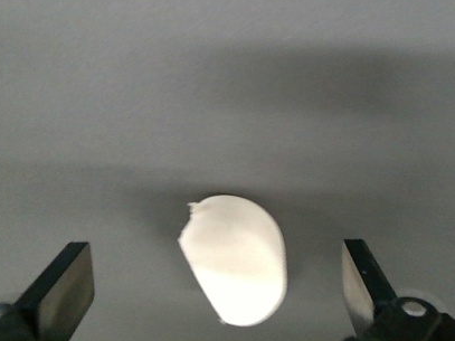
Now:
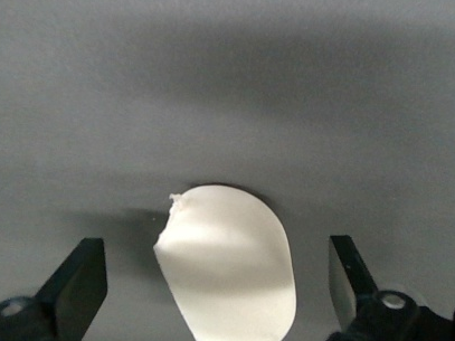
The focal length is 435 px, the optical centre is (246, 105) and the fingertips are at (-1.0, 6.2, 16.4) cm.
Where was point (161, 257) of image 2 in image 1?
[183, 247]
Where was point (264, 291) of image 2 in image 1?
[265, 272]
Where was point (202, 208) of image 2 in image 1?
[216, 213]
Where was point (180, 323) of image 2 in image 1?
[201, 294]
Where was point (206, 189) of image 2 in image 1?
[219, 198]
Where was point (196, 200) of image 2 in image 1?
[210, 207]
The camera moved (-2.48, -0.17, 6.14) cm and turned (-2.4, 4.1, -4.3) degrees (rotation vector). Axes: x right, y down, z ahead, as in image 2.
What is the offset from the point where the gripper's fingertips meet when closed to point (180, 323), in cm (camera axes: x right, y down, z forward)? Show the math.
Same point in image 1: (201, 294)
Lens distortion: small
Without the rotation = (201, 294) rotated by (2.4, -4.1, 4.3) degrees = (157, 270)
Shift in y = 270 − 323 = -53 px
Pixels from centre = 270 − 105 = 165 px
Depth = (focal length × move down − pixels from centre × move ahead) ÷ shift = (435 × (-0.17) − 165 × 6.14) ÷ (-53) = (-73.95 − 1013.1) ÷ (-53) = -1087.05 ÷ (-53) = 20.5 cm
Right of the camera = (x − centre x) × depth ÷ focal length = (180 − 246) × 20.5 ÷ 435 = -3.1 cm
Down from the camera = (y − centre y) × depth ÷ focal length = (323 − 105) × 20.5 ÷ 435 = 10.3 cm
Offset = (right, down, depth) − fingertips = (-3.1, 10.3, 20.5) − (-1.0, 6.2, 16.4) = (-2.1, 4.1, 4.1) cm
If I closed now, would that point be between the fingertips? no
